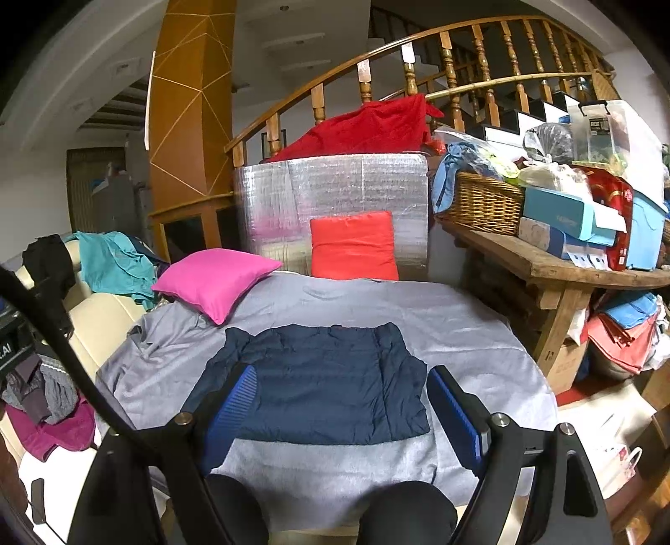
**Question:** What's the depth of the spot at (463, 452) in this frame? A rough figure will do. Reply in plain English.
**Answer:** 70 mm from the camera.

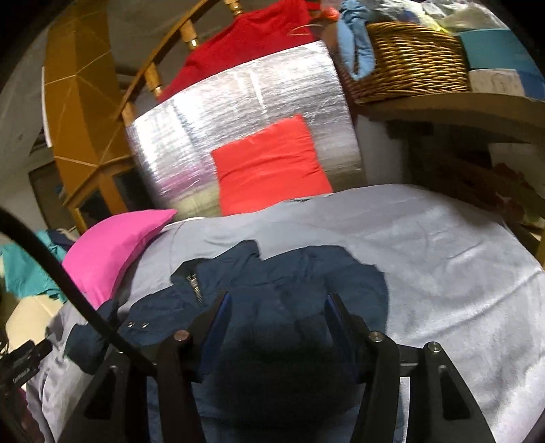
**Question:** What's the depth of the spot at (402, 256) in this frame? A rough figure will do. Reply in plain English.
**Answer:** 274 mm from the camera.

